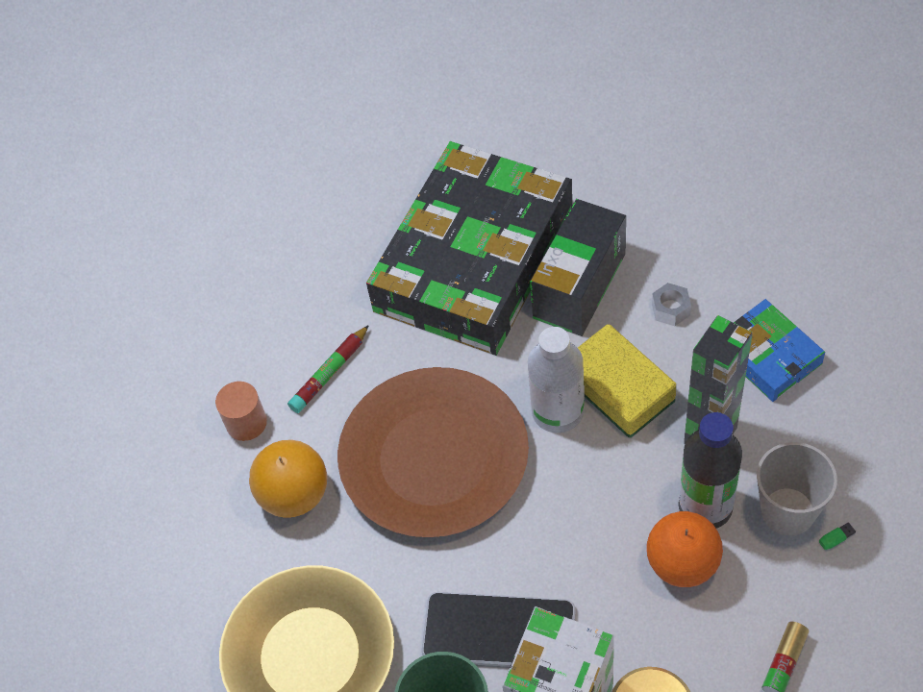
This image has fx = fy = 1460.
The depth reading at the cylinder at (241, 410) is 1.52 m.
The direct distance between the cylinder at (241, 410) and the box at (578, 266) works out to 0.39 m.
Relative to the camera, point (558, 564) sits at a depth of 1.45 m.
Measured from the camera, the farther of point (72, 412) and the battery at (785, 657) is point (72, 412).
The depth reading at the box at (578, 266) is 1.55 m.
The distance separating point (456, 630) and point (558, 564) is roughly 0.12 m.
